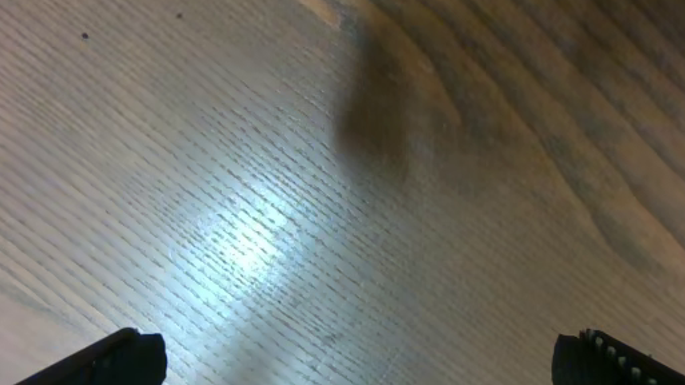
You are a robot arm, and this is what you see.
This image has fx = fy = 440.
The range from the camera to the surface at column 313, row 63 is 170 mm.
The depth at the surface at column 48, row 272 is 205 mm.
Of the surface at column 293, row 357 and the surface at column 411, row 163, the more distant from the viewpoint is the surface at column 293, row 357.
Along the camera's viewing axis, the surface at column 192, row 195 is 188 mm out.
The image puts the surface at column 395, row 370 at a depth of 198 mm.
